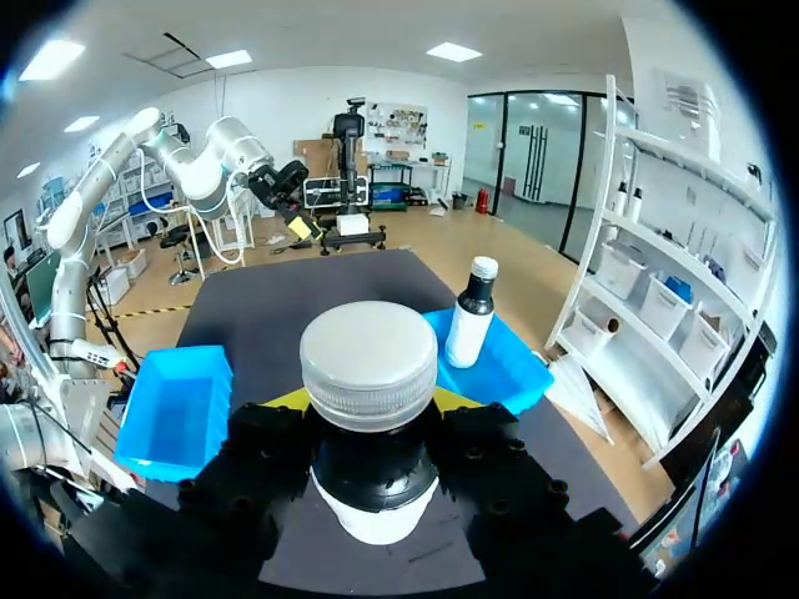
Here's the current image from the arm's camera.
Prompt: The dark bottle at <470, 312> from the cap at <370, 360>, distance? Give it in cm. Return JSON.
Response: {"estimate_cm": 34.4}

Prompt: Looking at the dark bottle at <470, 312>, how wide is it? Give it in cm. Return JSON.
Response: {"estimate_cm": 6.3}

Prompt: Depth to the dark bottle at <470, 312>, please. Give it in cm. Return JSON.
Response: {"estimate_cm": 39.1}

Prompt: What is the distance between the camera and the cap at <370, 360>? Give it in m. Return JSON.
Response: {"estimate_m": 0.075}

